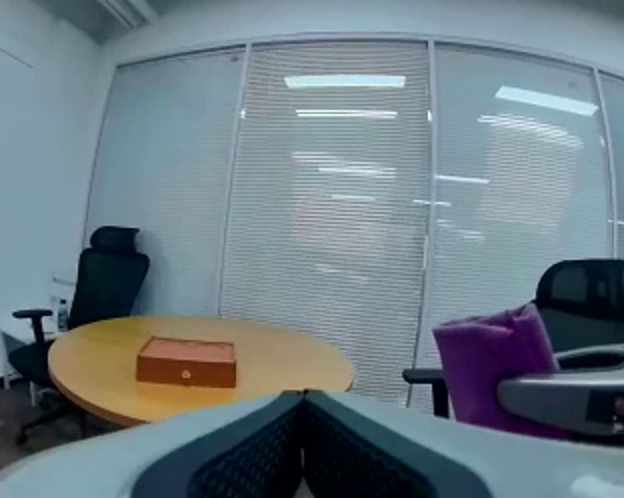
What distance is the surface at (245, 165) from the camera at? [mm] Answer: 1702 mm
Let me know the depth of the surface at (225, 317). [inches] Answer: 66.1 in
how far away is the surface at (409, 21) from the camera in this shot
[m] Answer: 1.568 m
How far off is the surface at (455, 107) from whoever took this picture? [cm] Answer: 151.7 cm
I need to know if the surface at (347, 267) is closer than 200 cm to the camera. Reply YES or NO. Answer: YES
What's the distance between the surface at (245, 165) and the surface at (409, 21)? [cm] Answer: 137.1 cm
